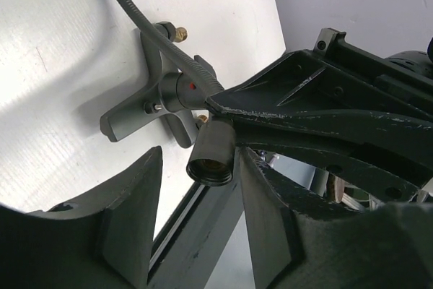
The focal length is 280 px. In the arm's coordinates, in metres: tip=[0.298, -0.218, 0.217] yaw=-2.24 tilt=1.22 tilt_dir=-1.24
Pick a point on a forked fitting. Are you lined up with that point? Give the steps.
Forked fitting: at (160, 97)
Where the gripper would land if it went straight down: (26, 141)
Gap right in the image ≈ 0.134 m
Gap up in the image ≈ 0.050 m
Image right, in the arm's axes = (cos(yaw), sin(yaw)) = (cos(-2.24), sin(-2.24)) = (-0.620, -0.784)
Image up, in the arm's axes = (-sin(yaw), cos(yaw)) = (0.784, -0.620)
Move = gap right × image right + gap up × image up = 0.134 × (-0.620, -0.784) + 0.050 × (0.784, -0.620) = (-0.044, -0.136) m
Target = tip + move = (0.298, -0.218) + (-0.044, -0.136) = (0.254, -0.354) m
Distance to move = √((-0.044)² + (-0.136)²) = 0.143 m
Lined up (within 0.02 m)? 0.143 ≥ 0.02, so no
